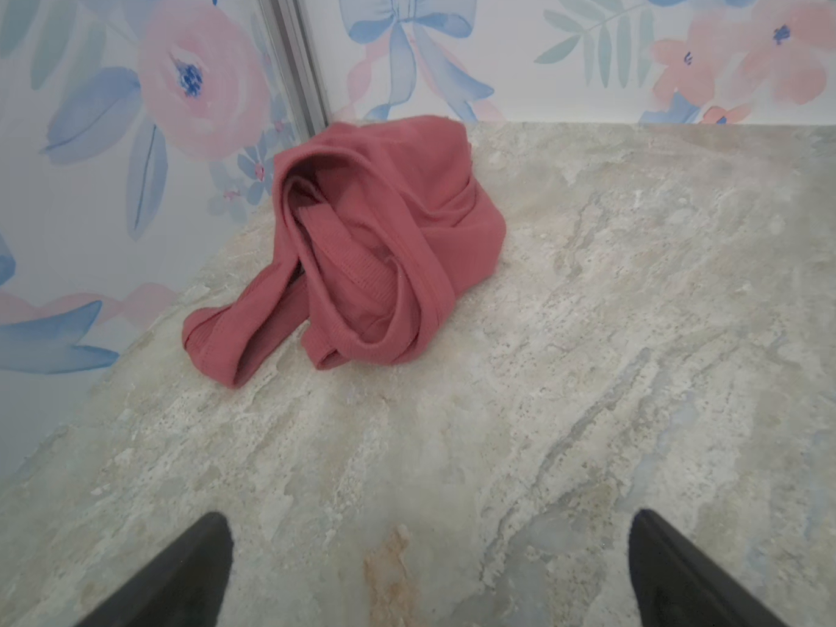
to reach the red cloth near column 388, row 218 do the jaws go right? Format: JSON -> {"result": false}
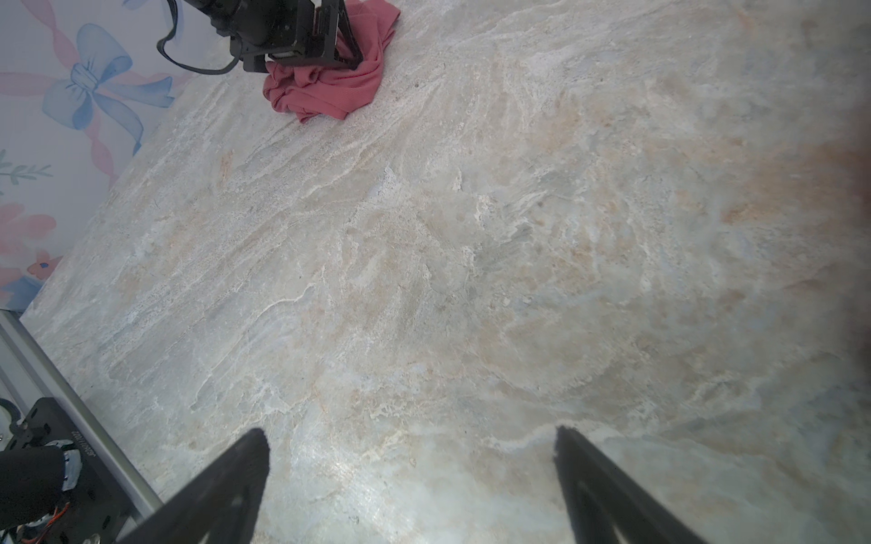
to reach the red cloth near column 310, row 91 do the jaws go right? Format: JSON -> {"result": false}
